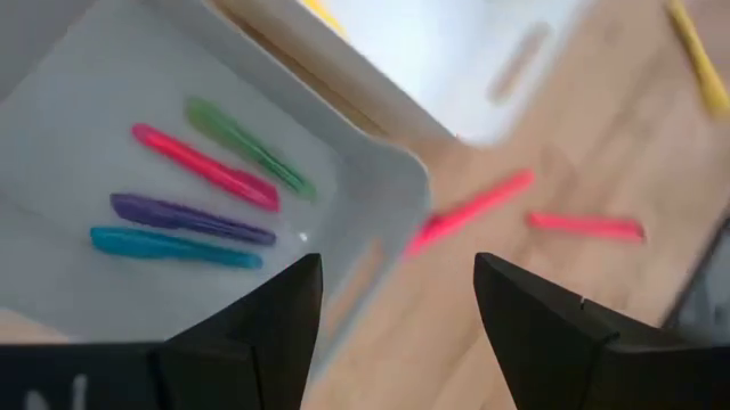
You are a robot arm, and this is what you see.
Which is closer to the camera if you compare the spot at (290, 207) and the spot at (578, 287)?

The spot at (290, 207).

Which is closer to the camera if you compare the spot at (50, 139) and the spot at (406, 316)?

The spot at (50, 139).

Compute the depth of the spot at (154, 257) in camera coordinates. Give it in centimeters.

Approx. 20.6 centimeters.

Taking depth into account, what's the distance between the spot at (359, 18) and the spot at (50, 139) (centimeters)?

Approx. 18.5 centimeters.

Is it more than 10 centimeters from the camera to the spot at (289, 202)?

Yep.

